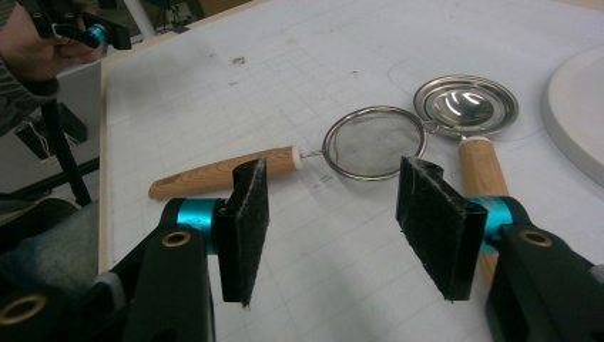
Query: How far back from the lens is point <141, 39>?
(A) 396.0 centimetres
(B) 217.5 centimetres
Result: B
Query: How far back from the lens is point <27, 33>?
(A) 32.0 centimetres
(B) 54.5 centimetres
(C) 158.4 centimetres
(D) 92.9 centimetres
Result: A
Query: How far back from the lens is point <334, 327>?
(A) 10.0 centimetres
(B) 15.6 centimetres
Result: B
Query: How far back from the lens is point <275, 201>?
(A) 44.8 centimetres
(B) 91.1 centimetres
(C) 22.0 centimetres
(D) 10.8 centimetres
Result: C
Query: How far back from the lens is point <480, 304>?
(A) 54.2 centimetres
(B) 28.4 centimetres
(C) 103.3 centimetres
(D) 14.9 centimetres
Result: D
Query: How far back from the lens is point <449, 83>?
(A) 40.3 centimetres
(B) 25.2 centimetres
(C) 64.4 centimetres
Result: B
